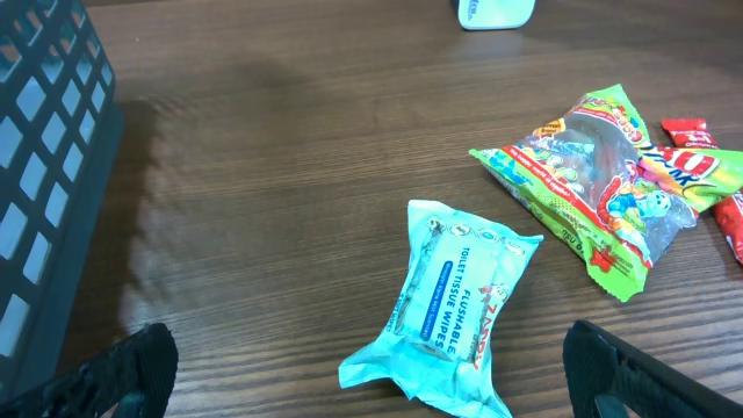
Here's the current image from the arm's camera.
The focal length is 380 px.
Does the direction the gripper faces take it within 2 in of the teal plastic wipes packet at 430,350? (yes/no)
no

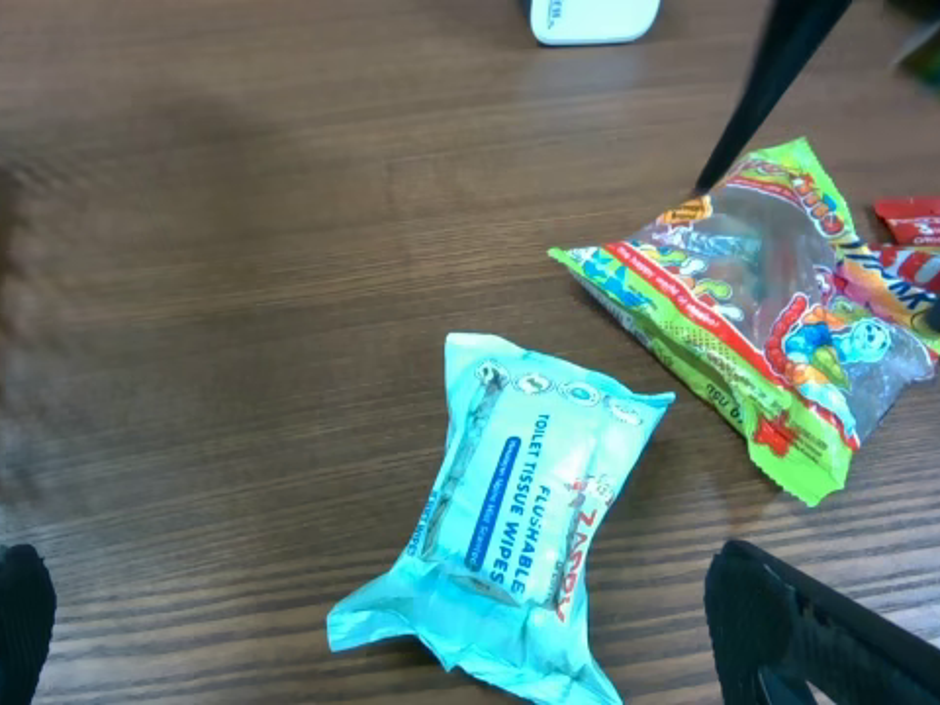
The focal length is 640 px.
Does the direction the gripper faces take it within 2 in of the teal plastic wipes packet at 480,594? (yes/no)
no

